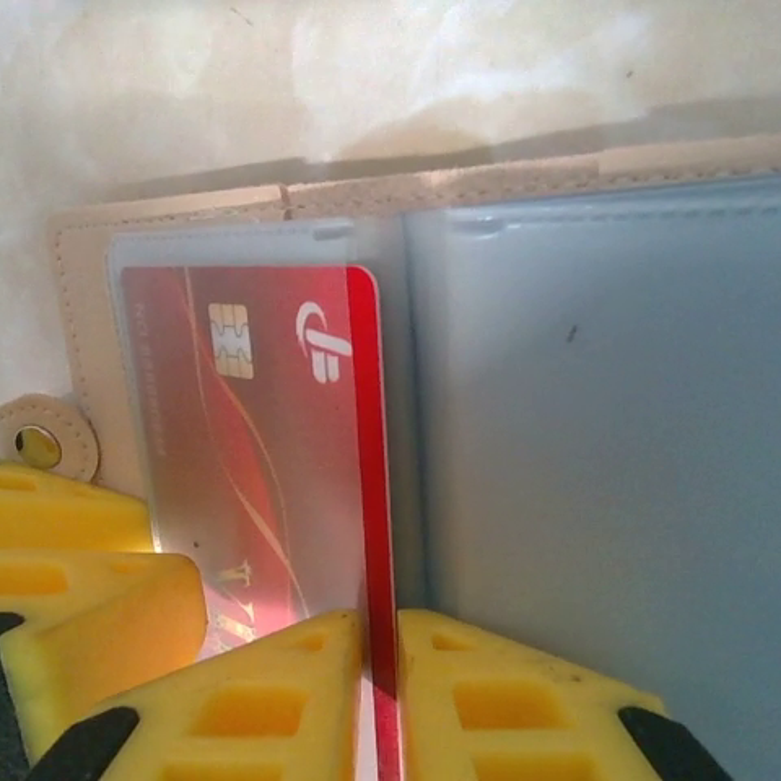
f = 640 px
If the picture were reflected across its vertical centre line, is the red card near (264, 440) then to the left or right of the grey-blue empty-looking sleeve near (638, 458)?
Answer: right
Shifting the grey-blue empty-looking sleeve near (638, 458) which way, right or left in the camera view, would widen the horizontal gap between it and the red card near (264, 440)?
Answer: right
